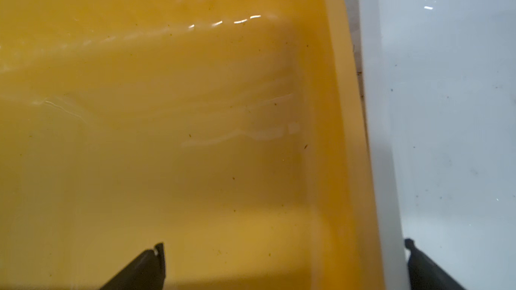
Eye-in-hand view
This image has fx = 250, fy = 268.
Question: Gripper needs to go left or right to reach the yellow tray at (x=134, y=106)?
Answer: Left

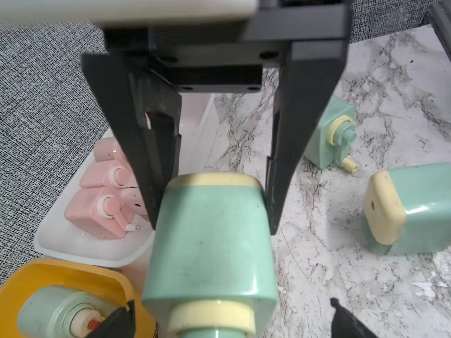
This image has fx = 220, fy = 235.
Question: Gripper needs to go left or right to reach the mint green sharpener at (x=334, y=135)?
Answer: Right

